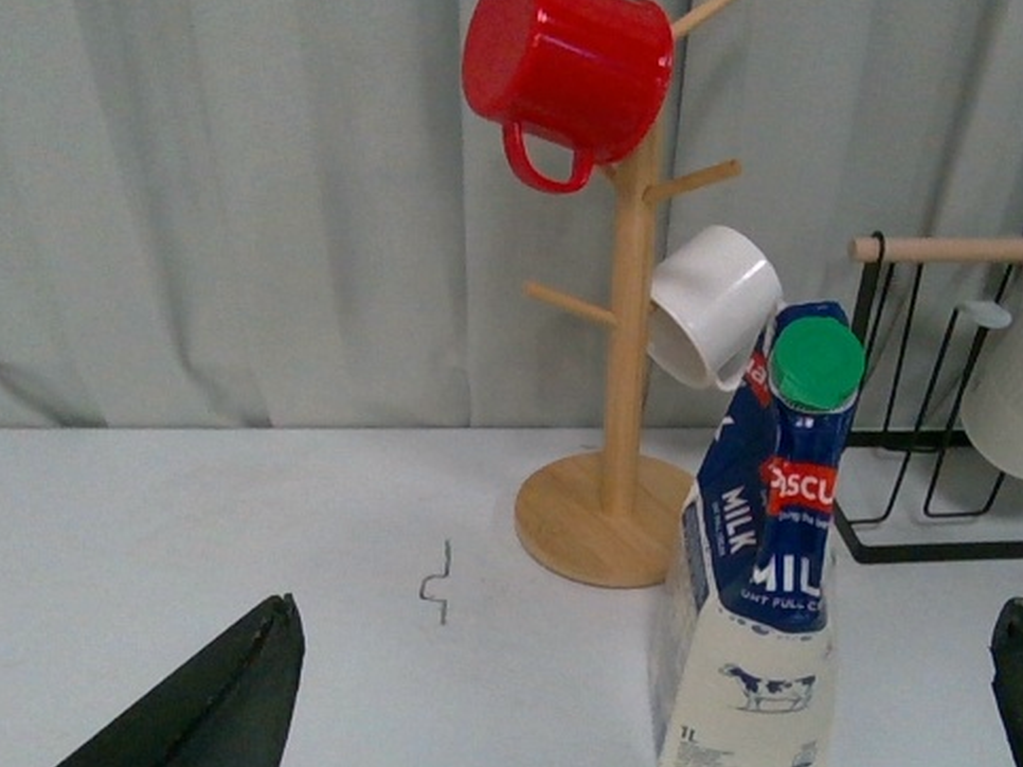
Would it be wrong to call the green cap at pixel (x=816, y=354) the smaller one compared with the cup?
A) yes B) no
B
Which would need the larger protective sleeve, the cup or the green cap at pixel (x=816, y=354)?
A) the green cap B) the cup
B
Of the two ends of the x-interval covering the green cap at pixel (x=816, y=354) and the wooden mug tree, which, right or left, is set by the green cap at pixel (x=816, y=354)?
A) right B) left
A
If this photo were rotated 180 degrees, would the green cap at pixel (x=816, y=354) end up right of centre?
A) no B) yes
A
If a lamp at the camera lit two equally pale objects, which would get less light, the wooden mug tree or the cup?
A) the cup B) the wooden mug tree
B
